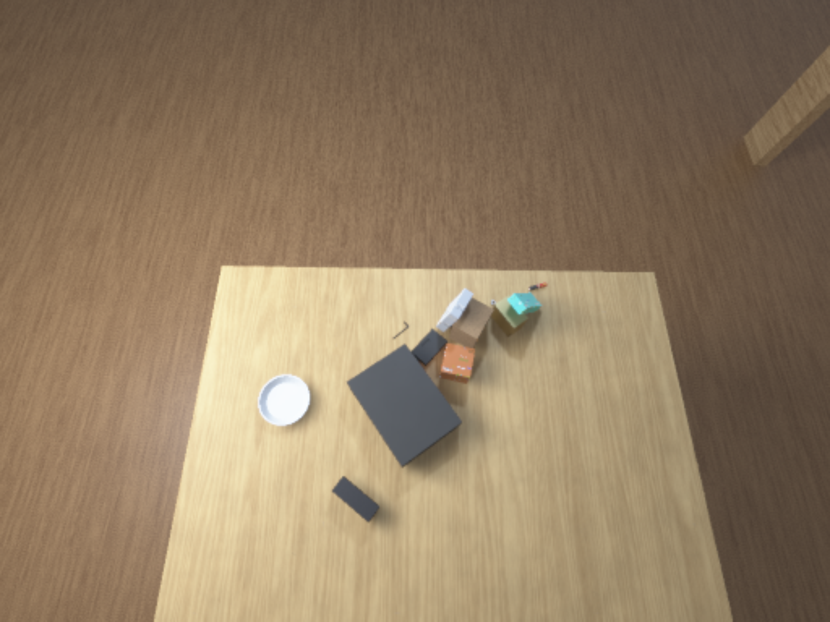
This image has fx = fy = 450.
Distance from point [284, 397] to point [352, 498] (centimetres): 25.3
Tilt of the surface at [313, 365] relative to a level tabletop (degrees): 0
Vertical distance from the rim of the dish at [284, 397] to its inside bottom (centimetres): 1.3
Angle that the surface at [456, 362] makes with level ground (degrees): 0
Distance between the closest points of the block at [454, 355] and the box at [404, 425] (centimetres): 2.7
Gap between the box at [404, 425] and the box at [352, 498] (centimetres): 8.1
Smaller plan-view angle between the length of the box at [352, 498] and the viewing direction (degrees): 56
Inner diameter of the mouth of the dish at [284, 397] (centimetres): 10.0
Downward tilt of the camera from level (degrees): 67
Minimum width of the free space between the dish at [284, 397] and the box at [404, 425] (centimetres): 8.2
